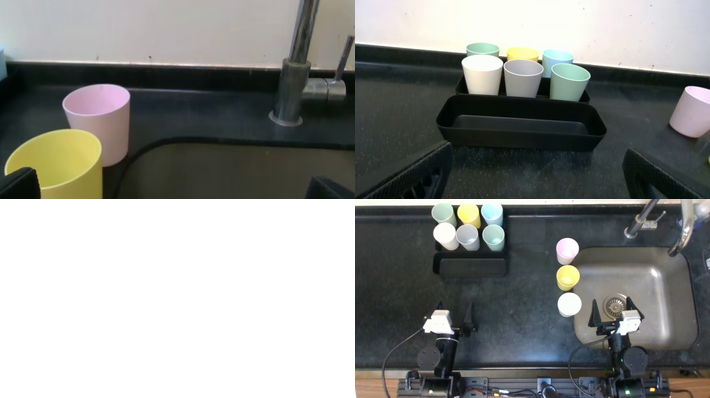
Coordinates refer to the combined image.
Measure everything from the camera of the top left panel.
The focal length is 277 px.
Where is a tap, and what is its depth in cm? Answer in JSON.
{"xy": [302, 31], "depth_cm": 35.2}
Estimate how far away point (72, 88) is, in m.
0.512
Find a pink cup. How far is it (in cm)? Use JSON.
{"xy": [98, 121], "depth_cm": 29.3}
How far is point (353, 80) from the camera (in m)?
0.472
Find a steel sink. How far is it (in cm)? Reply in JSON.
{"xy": [244, 190], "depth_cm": 40.6}
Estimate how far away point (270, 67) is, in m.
0.479
